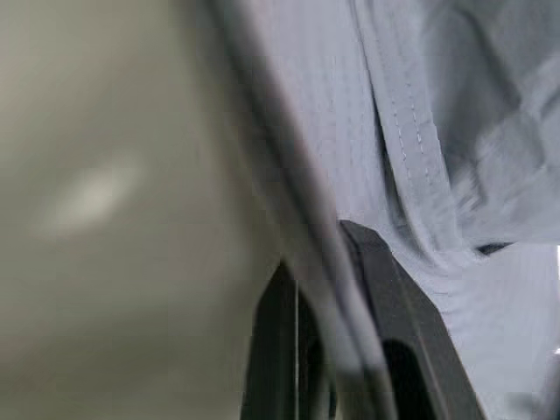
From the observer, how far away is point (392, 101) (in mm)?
103

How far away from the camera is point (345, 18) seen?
9.6 centimetres

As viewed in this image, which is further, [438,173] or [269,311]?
[438,173]

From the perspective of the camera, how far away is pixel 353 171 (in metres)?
0.10

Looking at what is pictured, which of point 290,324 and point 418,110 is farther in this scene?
point 418,110

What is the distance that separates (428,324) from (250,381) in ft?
0.11

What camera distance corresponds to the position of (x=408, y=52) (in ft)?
0.34

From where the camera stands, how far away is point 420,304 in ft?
0.22

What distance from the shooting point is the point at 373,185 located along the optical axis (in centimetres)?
11.0

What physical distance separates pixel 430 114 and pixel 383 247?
0.185 feet

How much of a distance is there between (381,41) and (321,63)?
2.3cm

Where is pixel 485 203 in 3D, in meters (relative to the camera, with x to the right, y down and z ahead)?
(0.068, -0.002, 0.110)

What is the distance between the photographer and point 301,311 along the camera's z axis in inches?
2.74

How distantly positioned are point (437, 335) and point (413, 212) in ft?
0.19

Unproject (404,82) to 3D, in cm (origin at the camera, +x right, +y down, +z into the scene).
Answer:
(3.9, -3.8, 10.4)

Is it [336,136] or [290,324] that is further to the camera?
[336,136]

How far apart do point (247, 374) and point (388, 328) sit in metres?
0.03

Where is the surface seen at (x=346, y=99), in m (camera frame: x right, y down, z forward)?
(0.020, -0.031, 0.097)

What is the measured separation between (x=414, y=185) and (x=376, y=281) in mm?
54

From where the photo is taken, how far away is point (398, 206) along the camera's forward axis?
0.12m

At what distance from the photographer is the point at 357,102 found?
10.0 cm
